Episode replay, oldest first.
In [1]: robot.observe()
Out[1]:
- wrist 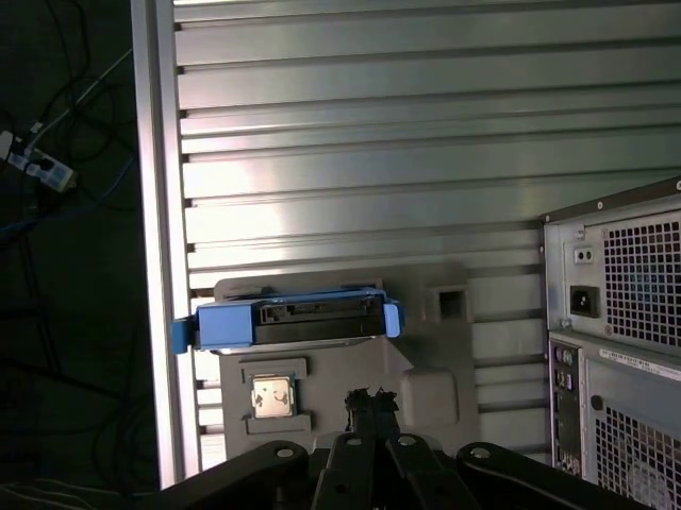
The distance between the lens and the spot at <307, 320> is 8.5 inches.
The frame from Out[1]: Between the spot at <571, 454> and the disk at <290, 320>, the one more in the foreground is the disk at <290, 320>.
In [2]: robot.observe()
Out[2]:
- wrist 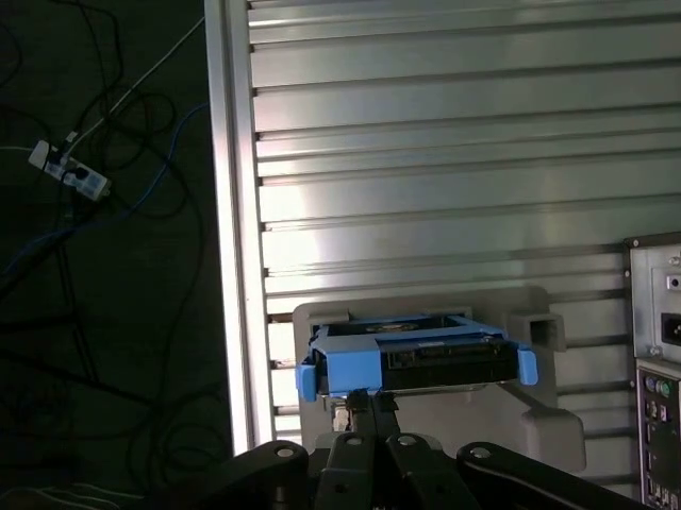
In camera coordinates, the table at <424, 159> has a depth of 14.4 inches.
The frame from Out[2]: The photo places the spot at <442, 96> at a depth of 14.5 inches.
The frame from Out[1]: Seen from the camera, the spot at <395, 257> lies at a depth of 14.7 inches.
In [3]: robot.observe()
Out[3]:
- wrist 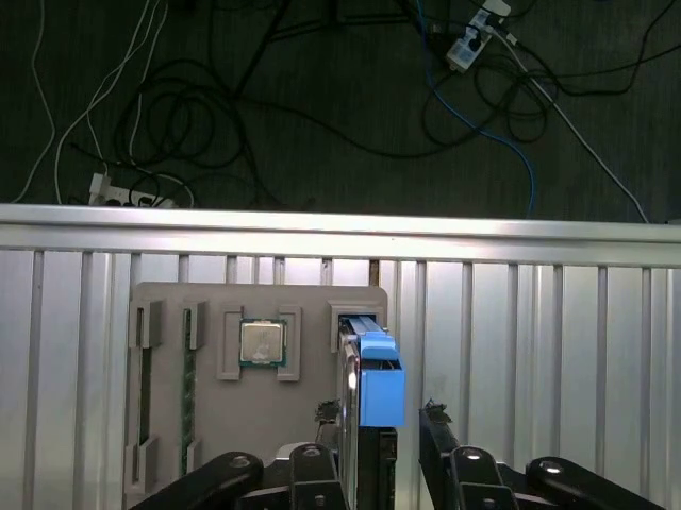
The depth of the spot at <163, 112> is 47.1 inches.
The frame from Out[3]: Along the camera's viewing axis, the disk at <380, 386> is 7.7 inches out.
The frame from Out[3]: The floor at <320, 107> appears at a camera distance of 47.2 inches.
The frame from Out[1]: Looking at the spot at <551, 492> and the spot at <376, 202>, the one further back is the spot at <376, 202>.
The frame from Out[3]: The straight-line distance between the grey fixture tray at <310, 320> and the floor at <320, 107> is 38.7 inches.
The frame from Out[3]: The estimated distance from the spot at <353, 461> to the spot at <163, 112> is 48.6 inches.
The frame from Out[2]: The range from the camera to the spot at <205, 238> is 47.2 inches.
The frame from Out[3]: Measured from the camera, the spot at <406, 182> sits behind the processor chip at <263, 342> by 34.2 inches.
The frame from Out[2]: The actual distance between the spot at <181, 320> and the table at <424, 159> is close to 39.9 inches.
